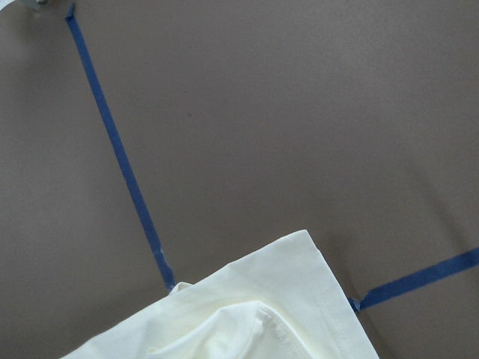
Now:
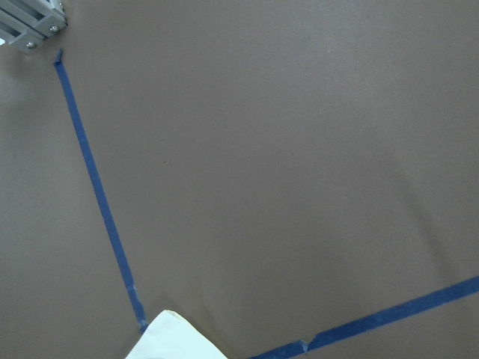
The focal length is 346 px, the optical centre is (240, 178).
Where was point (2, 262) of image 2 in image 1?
[17, 232]
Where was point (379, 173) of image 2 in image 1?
[437, 110]
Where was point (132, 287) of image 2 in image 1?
[160, 251]
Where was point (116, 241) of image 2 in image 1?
[139, 202]
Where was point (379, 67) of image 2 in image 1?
out of view
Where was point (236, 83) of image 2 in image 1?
[268, 23]
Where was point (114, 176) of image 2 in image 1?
[135, 133]
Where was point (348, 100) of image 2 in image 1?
[397, 31]
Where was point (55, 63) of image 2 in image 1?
[67, 18]
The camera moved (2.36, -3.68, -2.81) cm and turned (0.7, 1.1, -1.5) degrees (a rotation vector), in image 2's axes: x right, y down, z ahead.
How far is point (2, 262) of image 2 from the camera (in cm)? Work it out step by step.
Same point in image 1: (17, 232)
Lens distortion: small
Corrected for the turn = (17, 232) rotated by (-0.7, -1.1, 1.5) degrees = (6, 231)
Disparity in y = 231 - 262 = -31 px
Pixels from centre = 231 - 178 = 53 px
Depth = (focal length × move down - pixels from centre × move ahead) / disparity = (346 × (-3.68) - 53 × (-2.81)) / (-31) = (-1273.28 - (-148.93)) / (-31) = -1124.35 / (-31) = 36.3 cm
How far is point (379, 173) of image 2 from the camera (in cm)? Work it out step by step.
Same point in image 1: (437, 110)
Lens distortion: small
Corrected for the turn = (437, 110) rotated by (-0.7, -1.1, 1.5) degrees = (430, 120)
Disparity in y = 120 - 173 = -53 px
Pixels from centre = 120 - 178 = -58 px
Depth = (focal length × move down - pixels from centre × move ahead) / disparity = (346 × (-3.68) - (-58) × (-2.81)) / (-53) = (-1273.28 - 162.98) / (-53) = -1436.26 / (-53) = 27.1 cm
